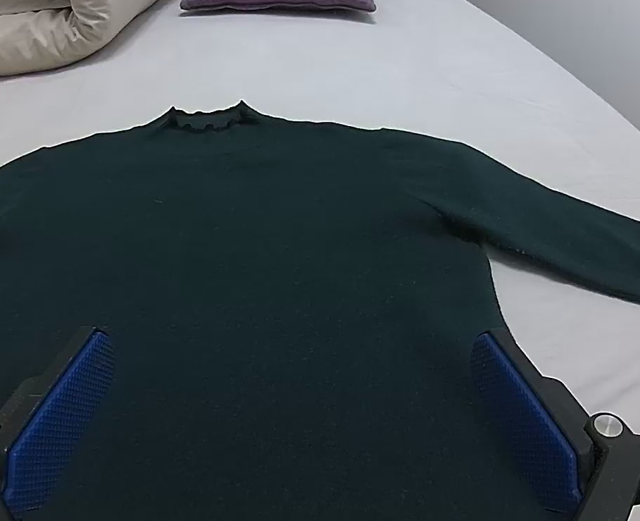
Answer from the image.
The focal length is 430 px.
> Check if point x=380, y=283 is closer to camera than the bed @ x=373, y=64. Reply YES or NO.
YES
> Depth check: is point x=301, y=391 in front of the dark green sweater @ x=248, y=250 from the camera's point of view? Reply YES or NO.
YES
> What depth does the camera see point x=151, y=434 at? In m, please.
0.275 m
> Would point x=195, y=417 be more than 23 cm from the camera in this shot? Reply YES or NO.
YES
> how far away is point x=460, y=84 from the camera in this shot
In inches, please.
27.2 in
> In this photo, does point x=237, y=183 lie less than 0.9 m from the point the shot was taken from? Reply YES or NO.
YES
